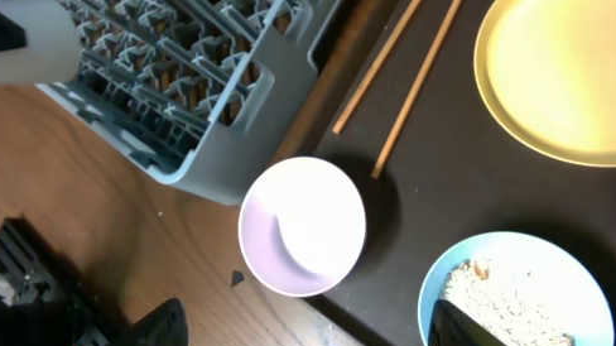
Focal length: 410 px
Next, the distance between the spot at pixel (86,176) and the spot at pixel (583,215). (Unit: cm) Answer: They're about 55.5 cm apart.
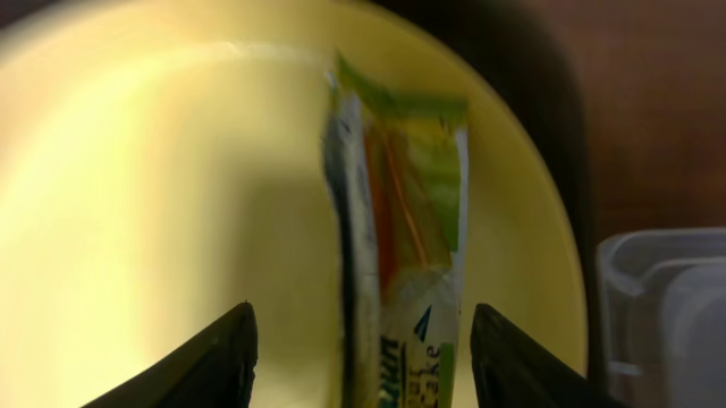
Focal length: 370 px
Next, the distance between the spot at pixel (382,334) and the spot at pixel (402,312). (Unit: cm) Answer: They're about 0.9 cm apart.
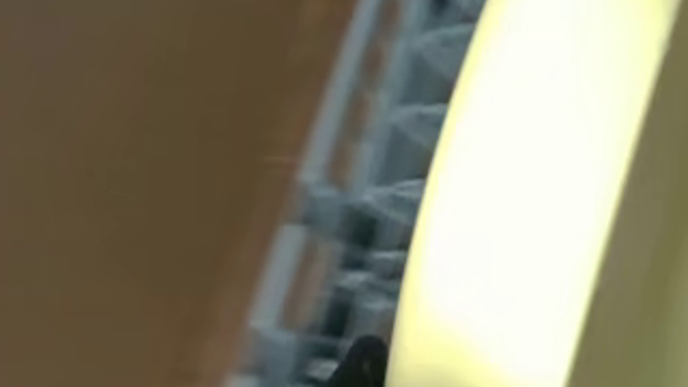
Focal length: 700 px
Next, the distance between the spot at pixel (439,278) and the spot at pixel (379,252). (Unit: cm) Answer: They're about 43.4 cm apart.
